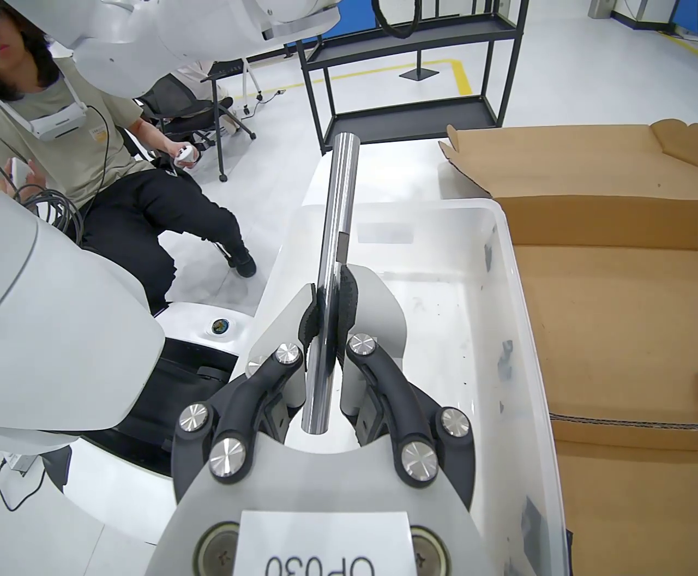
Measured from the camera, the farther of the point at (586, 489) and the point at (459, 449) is the point at (586, 489).
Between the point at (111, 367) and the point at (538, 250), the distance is 0.504 metres.
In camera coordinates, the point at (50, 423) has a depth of 0.242 metres.
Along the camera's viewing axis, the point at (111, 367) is 0.290 metres out.
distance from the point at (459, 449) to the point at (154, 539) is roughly 0.671 metres
